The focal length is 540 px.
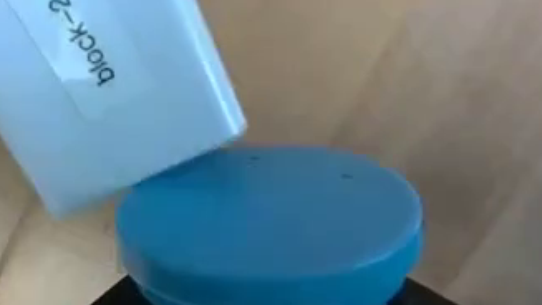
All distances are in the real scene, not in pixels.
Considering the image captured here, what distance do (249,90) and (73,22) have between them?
4.0 centimetres

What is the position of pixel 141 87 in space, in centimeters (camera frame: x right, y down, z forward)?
(-1.9, -1.0, 8.0)

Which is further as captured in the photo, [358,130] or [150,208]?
[358,130]

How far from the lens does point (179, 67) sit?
8.1 cm

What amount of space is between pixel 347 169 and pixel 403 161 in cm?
3.0

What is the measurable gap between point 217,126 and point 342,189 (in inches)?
0.85

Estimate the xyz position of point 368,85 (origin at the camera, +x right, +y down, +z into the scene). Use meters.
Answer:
(0.019, -0.013, 0.110)

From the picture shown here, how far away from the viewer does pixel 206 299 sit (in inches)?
2.62

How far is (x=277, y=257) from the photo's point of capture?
0.068 metres

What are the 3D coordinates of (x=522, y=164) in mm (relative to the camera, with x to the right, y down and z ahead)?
(54, 3, 122)

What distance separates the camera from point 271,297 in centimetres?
6.5

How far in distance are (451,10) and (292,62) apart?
0.032 meters

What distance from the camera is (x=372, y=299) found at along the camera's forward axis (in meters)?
0.070

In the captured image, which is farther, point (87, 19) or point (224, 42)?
point (224, 42)

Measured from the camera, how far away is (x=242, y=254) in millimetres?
69

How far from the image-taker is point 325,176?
0.288 ft

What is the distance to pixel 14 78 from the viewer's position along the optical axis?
3.02 inches

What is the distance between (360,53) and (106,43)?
0.051 meters

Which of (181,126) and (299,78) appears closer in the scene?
(181,126)

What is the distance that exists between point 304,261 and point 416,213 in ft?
0.066

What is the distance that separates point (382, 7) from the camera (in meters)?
0.106
